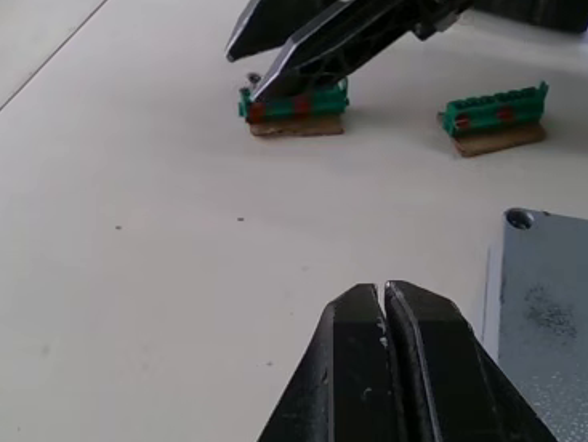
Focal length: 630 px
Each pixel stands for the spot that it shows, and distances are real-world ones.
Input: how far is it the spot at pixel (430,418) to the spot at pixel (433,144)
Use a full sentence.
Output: In the real scene, the spot at pixel (430,418) and the spot at pixel (433,144) are separated by 22.7 cm, point to point.
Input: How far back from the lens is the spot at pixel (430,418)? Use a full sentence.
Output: Seen from the camera, the spot at pixel (430,418) lies at a depth of 6.3 cm.
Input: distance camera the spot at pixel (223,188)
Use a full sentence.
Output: The range from the camera to the spot at pixel (223,188) is 26.1 cm.
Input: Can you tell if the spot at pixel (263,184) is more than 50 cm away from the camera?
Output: No
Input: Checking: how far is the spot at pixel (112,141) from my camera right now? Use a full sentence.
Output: From where the picture was taken, the spot at pixel (112,141) is about 28.2 cm away.
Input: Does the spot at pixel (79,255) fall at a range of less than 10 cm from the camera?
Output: No
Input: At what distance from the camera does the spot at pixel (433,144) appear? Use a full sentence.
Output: The distance between the lens and the spot at pixel (433,144) is 27.9 cm.
